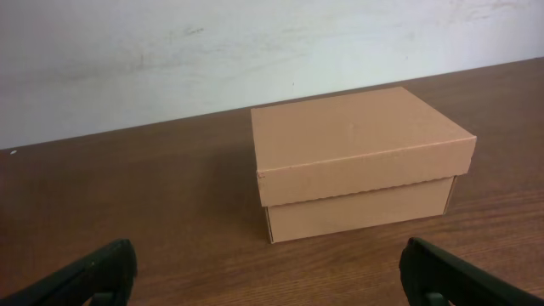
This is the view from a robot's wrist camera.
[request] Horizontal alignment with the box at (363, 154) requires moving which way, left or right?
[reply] right
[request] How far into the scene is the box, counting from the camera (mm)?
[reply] approximately 240 mm
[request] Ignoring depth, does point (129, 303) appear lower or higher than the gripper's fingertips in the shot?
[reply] lower
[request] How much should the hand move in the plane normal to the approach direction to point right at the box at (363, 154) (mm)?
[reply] right 79 mm, then down 34 mm
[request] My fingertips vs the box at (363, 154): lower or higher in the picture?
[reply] lower
